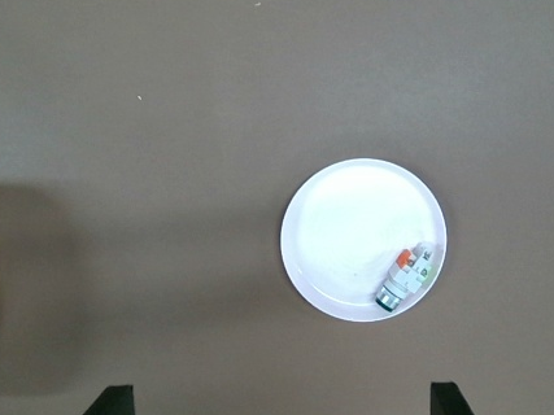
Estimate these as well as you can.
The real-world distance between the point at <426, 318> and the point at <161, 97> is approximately 39 cm.
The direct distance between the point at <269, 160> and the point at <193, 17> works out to 18 cm.
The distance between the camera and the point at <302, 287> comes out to 57 cm.
